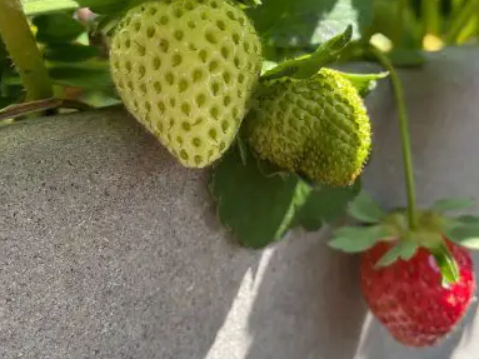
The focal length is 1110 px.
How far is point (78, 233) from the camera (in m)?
0.202
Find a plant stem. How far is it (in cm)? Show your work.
Position in the image: (403, 134)
Edge pixels: (378, 48), (415, 228)
Apparent size = sqrt((415 - 378)^2 + (228 - 48)^2) = 184 px
Actual size ≈ 4.3 cm
Distance from the camera = focal length * actual size / apparent size = 1110 * 4.3 / 184 = 25.9 cm
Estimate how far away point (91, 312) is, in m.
0.207
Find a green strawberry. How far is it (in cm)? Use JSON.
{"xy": [188, 71], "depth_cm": 18.9}
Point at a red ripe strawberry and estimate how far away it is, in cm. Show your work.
Position in the image: (417, 293)
Edge pixels: (360, 280), (468, 304)
Apparent size = sqrt((468 - 360)^2 + (304 - 280)^2) = 111 px
Actual size ≈ 2.5 cm
Distance from the camera = focal length * actual size / apparent size = 1110 * 2.5 / 111 = 25.0 cm
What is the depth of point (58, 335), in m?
0.203
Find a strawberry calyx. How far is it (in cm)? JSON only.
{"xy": [417, 233], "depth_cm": 25.4}
